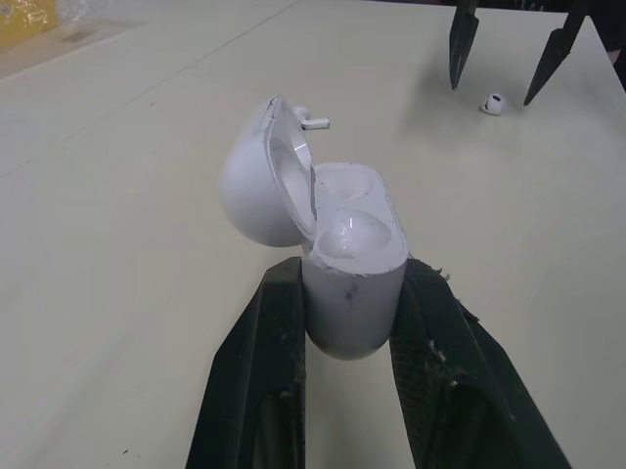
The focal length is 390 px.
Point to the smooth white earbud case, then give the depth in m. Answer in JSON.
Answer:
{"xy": [342, 245], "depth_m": 0.073}

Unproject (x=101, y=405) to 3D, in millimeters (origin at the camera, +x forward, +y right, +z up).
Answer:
(136, -76, -62)

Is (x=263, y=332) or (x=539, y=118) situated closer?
(x=263, y=332)

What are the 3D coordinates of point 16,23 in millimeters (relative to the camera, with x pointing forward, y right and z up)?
(412, -322, 227)

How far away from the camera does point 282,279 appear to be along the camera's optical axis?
0.253 ft

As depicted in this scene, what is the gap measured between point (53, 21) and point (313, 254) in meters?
0.537

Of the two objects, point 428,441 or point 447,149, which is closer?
point 428,441

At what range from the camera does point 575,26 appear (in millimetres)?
246

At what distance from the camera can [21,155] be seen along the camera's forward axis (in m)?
0.262

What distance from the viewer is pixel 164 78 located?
0.356 meters

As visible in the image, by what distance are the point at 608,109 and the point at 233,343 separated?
0.353m

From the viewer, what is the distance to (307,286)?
0.075 meters

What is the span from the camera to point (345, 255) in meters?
0.071

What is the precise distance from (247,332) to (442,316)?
0.111 ft

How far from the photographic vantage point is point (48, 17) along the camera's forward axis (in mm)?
436

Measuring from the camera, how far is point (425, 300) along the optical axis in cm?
7.0

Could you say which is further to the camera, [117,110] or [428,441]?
[117,110]

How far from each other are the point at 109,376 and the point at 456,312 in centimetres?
13.4
